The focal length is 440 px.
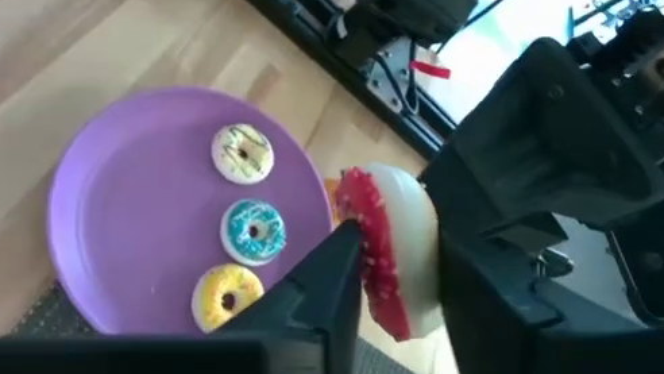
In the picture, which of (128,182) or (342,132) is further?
(342,132)

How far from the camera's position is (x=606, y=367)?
0.147 feet

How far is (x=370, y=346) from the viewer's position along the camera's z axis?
385 millimetres

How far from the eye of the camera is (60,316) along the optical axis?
0.848 ft

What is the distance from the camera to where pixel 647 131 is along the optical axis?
0.129m

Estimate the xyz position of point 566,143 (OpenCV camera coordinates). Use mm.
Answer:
(77, -14, 138)

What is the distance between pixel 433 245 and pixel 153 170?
0.256 meters

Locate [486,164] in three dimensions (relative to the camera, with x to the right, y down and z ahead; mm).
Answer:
(51, -8, 141)

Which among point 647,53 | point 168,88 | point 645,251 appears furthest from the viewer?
point 168,88

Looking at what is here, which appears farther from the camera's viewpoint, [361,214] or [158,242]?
[158,242]

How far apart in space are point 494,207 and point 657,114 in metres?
0.058

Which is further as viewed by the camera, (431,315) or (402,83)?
(402,83)

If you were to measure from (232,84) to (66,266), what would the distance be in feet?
0.632

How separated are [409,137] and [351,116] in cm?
7.8

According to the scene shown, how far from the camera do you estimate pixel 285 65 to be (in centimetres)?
42.5

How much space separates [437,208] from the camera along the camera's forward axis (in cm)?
14.1

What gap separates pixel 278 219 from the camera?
13.47 inches

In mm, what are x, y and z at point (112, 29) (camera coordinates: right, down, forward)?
(-161, -116, 331)

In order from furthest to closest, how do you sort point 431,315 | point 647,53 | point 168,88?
point 168,88
point 647,53
point 431,315

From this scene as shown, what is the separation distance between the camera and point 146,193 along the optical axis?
303 mm

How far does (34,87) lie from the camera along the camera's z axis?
0.942 ft

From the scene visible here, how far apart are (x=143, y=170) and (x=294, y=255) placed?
126mm

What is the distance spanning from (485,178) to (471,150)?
10 mm
